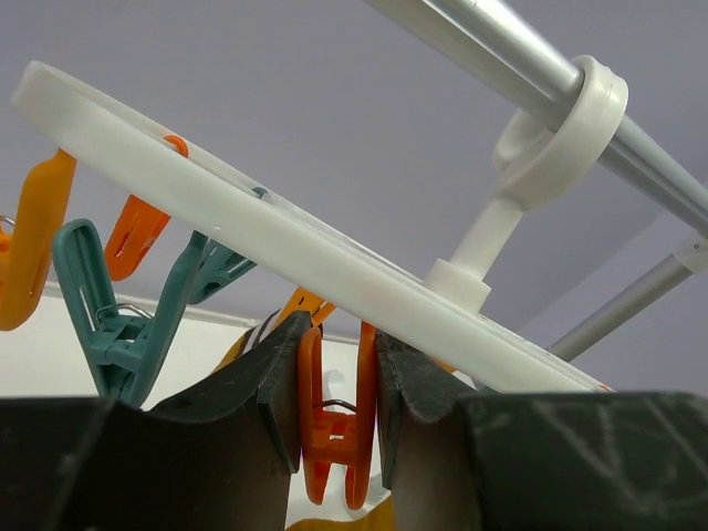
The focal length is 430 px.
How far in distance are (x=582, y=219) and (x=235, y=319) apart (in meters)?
0.592

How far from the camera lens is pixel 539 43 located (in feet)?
0.430

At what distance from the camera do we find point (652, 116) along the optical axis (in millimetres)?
598

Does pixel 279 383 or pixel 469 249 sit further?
pixel 469 249

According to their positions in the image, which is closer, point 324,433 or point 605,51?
point 324,433

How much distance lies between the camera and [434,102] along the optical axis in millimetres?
497

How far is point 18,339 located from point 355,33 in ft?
1.597

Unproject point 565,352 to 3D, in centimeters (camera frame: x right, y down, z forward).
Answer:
(18.2, 7.0, 37.6)

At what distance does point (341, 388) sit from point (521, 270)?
386 millimetres

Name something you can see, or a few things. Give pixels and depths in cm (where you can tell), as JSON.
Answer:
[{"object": "hanger", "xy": [254, 227]}, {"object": "orange clip", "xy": [331, 443], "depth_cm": 11.9}, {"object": "hook", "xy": [553, 133], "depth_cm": 15.5}, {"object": "metal rail", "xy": [520, 55], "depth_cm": 13.0}, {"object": "teal clip", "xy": [122, 322]}]

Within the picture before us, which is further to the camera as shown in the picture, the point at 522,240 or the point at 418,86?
the point at 522,240

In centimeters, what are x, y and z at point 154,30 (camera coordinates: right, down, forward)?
(-17.8, -21.1, 37.5)

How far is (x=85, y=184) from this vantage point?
477mm

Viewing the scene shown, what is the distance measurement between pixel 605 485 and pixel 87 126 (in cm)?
10.8

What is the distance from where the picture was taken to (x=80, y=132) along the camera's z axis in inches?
3.62

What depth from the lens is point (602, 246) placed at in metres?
0.785

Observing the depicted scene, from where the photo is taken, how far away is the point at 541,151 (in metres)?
0.150

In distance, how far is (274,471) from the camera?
8.6 centimetres
